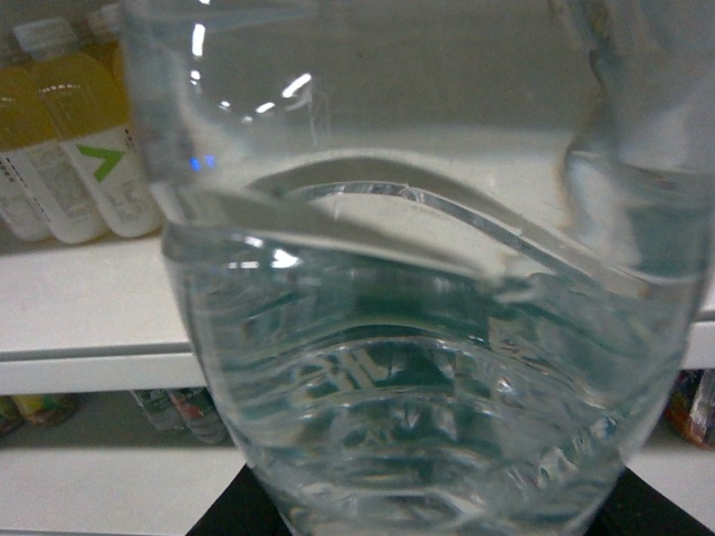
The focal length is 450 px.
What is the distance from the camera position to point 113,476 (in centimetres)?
56.6

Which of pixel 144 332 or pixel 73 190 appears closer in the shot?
pixel 144 332

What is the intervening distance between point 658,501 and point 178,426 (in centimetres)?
61.2

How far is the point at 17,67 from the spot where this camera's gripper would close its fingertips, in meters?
0.45

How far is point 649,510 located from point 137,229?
1.464 ft

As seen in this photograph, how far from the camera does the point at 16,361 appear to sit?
1.056ft

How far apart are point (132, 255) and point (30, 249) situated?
0.476 feet

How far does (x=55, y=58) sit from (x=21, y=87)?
0.04 m

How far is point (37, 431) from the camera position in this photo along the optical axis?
0.65 m

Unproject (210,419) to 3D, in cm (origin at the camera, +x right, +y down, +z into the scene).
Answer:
(-18.9, 17.4, 54.0)

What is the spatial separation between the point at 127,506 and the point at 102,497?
4.4 cm

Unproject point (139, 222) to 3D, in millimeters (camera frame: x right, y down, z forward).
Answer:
(-213, -50, 416)

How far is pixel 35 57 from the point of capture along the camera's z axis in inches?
14.34

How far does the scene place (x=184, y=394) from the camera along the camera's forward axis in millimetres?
513

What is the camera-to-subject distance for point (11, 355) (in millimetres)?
319

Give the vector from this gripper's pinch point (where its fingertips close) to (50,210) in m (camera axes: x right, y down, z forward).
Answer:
(-0.306, -0.085, 0.316)

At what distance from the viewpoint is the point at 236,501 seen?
0.06m

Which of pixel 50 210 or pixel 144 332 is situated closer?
pixel 144 332

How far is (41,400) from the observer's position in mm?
624

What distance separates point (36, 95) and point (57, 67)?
3.3cm

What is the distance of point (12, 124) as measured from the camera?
1.232 ft

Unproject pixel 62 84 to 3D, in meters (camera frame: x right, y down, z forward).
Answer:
(-0.246, -0.156, 0.359)
